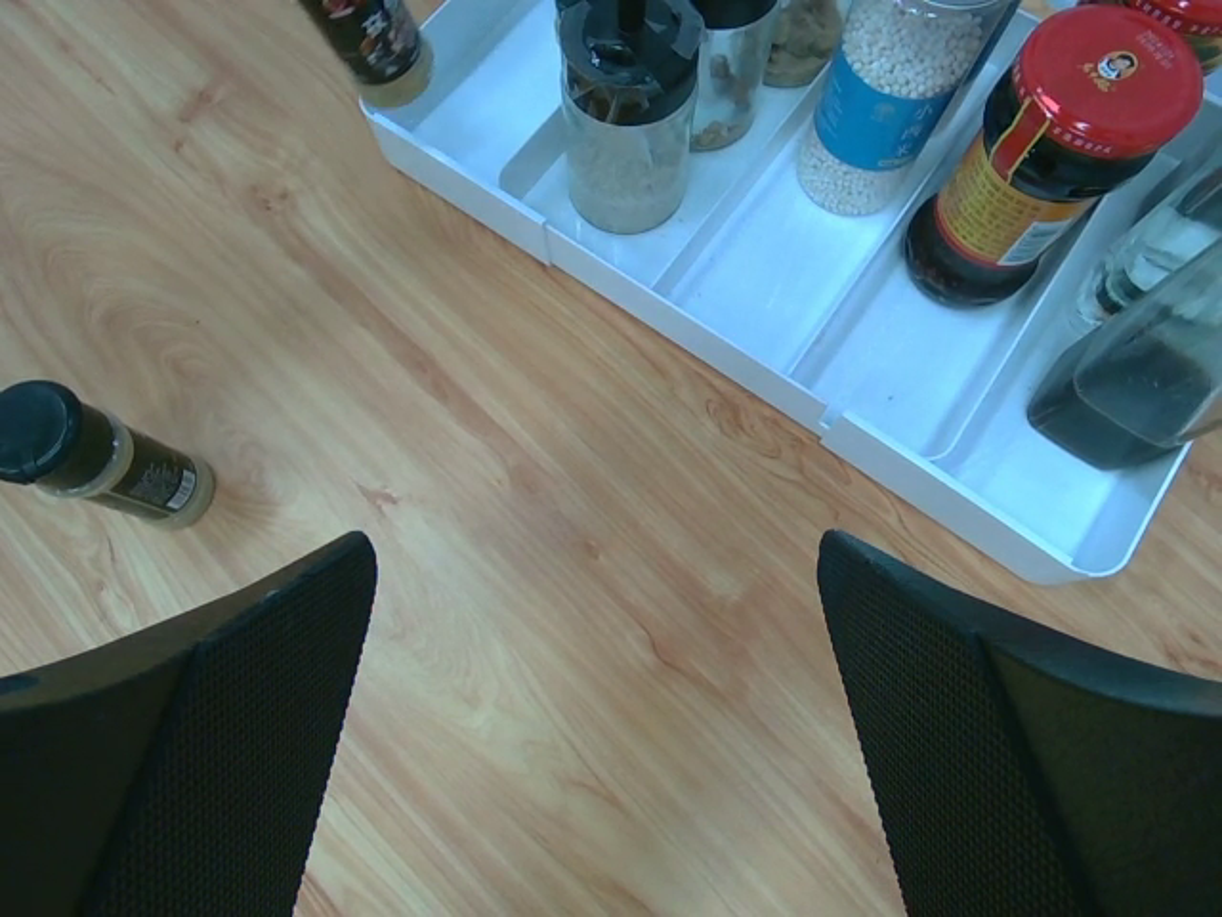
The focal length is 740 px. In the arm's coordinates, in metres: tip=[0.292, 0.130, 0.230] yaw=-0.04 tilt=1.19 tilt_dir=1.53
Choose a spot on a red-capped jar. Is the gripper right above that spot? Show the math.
Red-capped jar: at (1104, 85)
Where the gripper would land: (602, 643)
Offset right in the image ≈ 0.187 m
Offset up in the image ≈ 0.189 m
Image right, in the arm's axes = (cos(yaw), sin(yaw)) = (cos(-0.04), sin(-0.04)) = (0.999, -0.040)
Image up, in the arm's axes = (-sin(yaw), cos(yaw)) = (0.040, 0.999)
Move = offset right * image right + offset up * image up = 0.187 * (0.999, -0.040) + 0.189 * (0.040, 0.999) = (0.194, 0.181) m
Target = tip + move = (0.292, 0.130) + (0.194, 0.181) = (0.486, 0.311) m
Distance to move = sqrt(0.194^2 + 0.181^2) = 0.265 m
Lined up (within 0.02 m)? 0.265 >= 0.02, so no
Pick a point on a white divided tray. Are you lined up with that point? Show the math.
White divided tray: at (787, 295)
Where the gripper would land: (602, 643)
Offset right in the image ≈ 0.099 m
Offset up in the image ≈ 0.181 m
Image right, in the arm's axes = (cos(yaw), sin(yaw)) = (cos(-0.04), sin(-0.04)) = (0.999, -0.040)
Image up, in the arm's axes = (-sin(yaw), cos(yaw)) = (0.040, 0.999)
Move = offset right * image right + offset up * image up = 0.099 * (0.999, -0.040) + 0.181 * (0.040, 0.999) = (0.106, 0.177) m
Target = tip + move = (0.292, 0.130) + (0.106, 0.177) = (0.398, 0.307) m
Distance to move = sqrt(0.106^2 + 0.177^2) = 0.206 m
Lined up (within 0.02 m)? 0.206 >= 0.02, so no
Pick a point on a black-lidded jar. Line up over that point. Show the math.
Black-lidded jar: at (65, 447)
Where the gripper would land: (602, 643)
Offset right in the image ≈ -0.204 m
Offset up in the image ≈ 0.064 m
Image right, in the arm's axes = (cos(yaw), sin(yaw)) = (cos(-0.04), sin(-0.04)) = (0.999, -0.040)
Image up, in the arm's axes = (-sin(yaw), cos(yaw)) = (0.040, 0.999)
Move = offset right * image right + offset up * image up = -0.204 * (0.999, -0.040) + 0.064 * (0.040, 0.999) = (-0.201, 0.072) m
Target = tip + move = (0.292, 0.130) + (-0.201, 0.072) = (0.091, 0.202) m
Distance to move = sqrt((-0.201)^2 + 0.072^2) = 0.214 m
Lined up already (within 0.02 m)? 0.214 >= 0.02, so no
